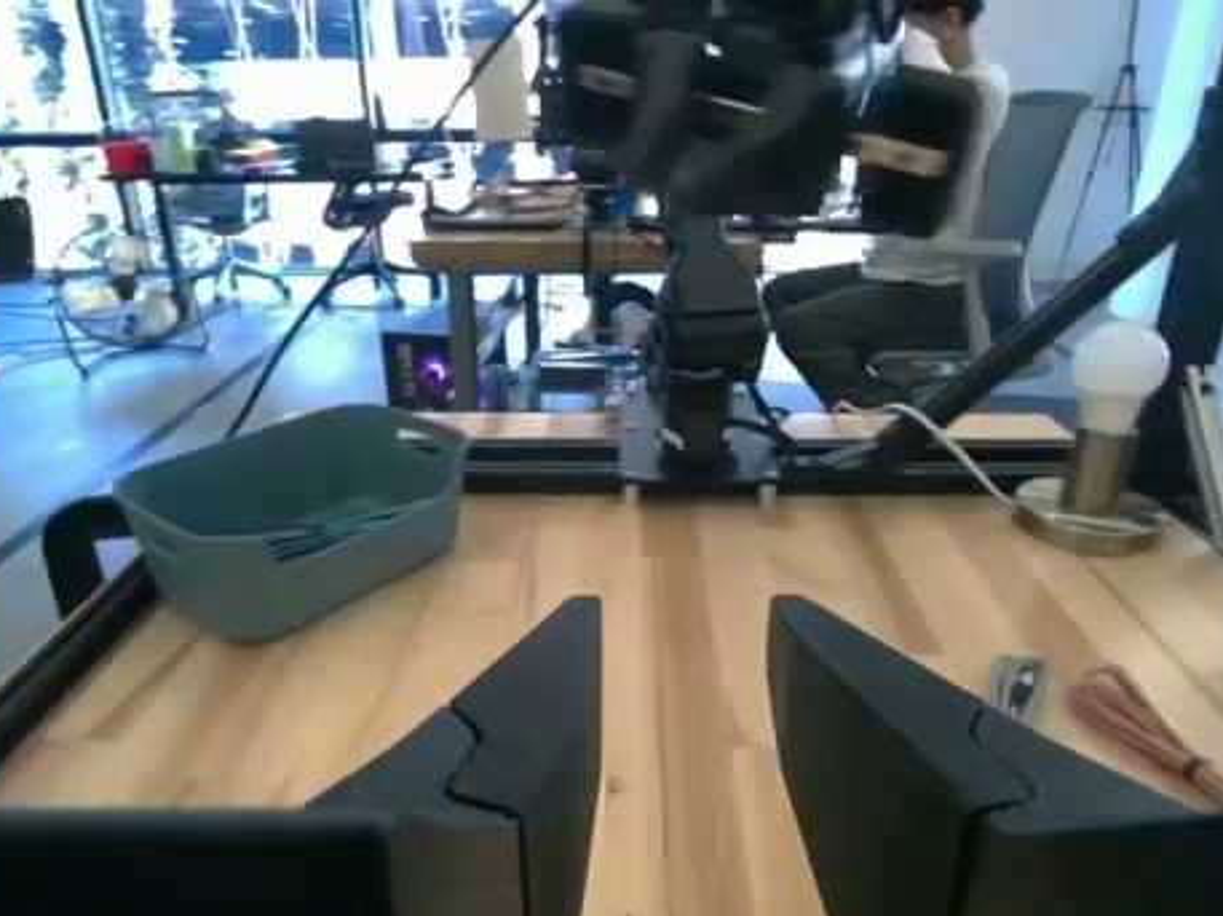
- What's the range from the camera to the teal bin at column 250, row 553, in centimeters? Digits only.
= 47.9
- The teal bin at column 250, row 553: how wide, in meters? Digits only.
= 0.206
